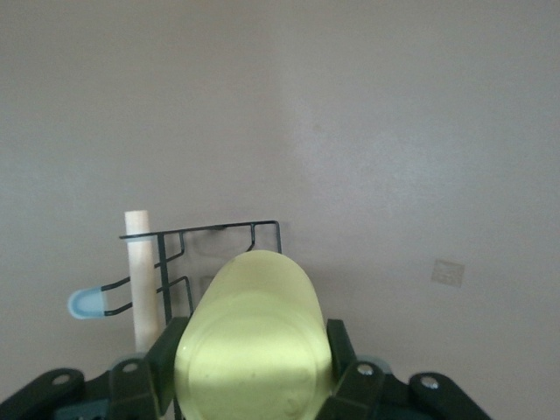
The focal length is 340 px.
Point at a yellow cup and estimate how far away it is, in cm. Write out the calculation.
Position in the image: (254, 358)
Edge pixels: (183, 335), (325, 335)
Span in pixels = 325 - 183 = 142 px
True span ≈ 5.4 cm
Distance from the camera = focal length × true span / span in pixels = 340 × 5.4 / 142 = 12.9 cm
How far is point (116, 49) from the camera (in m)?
0.38
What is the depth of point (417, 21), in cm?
35.0
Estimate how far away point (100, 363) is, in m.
0.38
